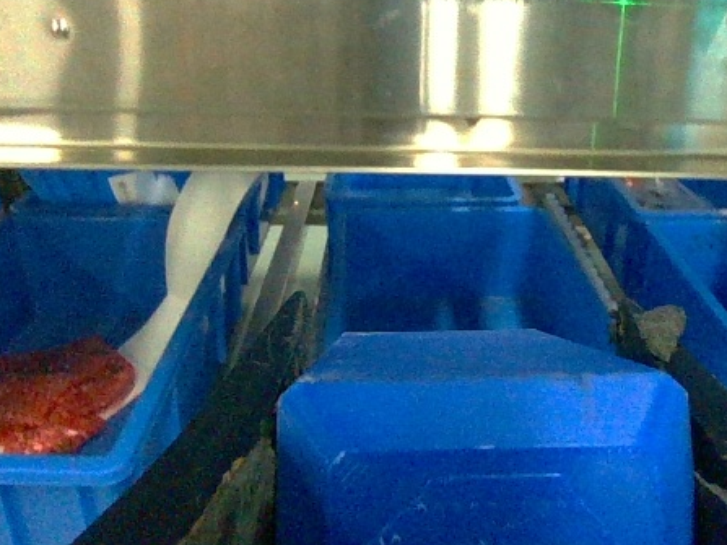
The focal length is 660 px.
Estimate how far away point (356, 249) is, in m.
0.989
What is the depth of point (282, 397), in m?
0.069
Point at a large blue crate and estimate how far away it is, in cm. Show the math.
Location: (425, 438)
Edges: (278, 441), (688, 441)
Size in pixels = 688 - 278 = 410 px
True size: about 4.1 cm
Depth = focal length * true size / size in pixels = 660 * 4.1 / 410 = 6.6 cm
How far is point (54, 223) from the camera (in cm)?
93.3
